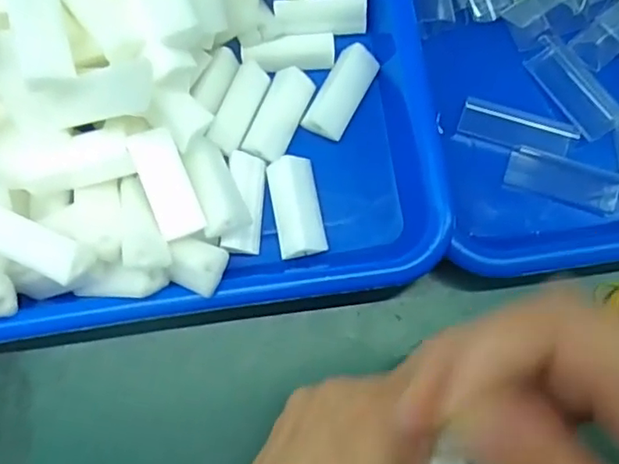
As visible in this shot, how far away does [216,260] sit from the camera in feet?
0.791

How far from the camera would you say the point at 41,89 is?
221 mm

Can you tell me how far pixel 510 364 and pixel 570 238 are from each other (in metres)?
0.156

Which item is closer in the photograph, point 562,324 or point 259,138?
point 562,324

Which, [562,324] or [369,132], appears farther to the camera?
[369,132]

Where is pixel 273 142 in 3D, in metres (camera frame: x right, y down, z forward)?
(-0.017, -0.043, 0.282)

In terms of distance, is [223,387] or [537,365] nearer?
[537,365]

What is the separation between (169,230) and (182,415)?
0.089 metres

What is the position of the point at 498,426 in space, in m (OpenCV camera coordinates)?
(0.046, 0.047, 0.142)

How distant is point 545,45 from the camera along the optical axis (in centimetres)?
29.3

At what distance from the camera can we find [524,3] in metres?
0.288

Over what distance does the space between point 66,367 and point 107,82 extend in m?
0.135

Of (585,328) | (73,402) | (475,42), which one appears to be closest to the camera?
(585,328)

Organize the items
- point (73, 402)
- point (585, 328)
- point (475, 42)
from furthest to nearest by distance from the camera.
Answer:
point (475, 42) → point (73, 402) → point (585, 328)

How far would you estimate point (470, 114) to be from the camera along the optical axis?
0.957ft

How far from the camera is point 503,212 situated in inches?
11.08

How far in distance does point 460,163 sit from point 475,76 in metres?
0.051

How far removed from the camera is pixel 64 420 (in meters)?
0.268

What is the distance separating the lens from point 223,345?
275 mm

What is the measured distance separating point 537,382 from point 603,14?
22.4 cm

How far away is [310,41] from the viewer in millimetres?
295

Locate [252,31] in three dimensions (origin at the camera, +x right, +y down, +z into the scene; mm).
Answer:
(-27, -95, 279)

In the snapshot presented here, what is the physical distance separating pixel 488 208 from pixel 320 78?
0.340 ft
